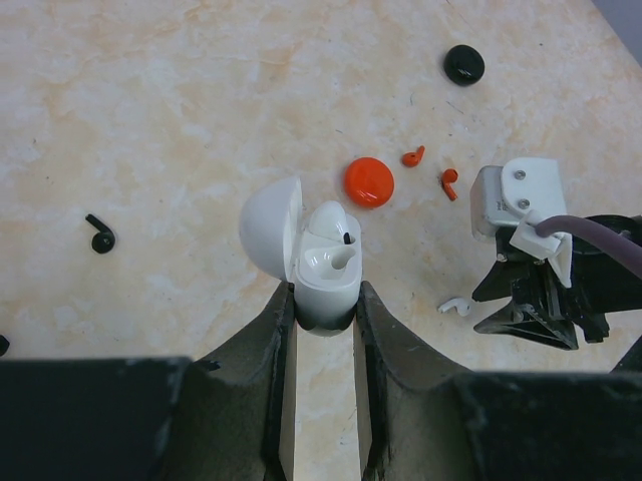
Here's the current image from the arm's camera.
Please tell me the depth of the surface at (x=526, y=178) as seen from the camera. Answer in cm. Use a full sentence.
From the viewpoint of this photo, the surface at (x=526, y=178) is 21.9 cm away.
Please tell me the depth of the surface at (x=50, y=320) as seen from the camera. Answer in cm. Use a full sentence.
From the viewpoint of this photo, the surface at (x=50, y=320) is 27.1 cm away.
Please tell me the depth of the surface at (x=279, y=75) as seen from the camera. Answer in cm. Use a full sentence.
From the viewpoint of this photo, the surface at (x=279, y=75) is 38.6 cm away.
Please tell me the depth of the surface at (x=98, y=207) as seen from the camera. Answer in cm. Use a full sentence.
From the viewpoint of this photo, the surface at (x=98, y=207) is 30.1 cm away.
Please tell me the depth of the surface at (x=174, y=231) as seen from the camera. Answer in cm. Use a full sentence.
From the viewpoint of this photo, the surface at (x=174, y=231) is 31.4 cm away.
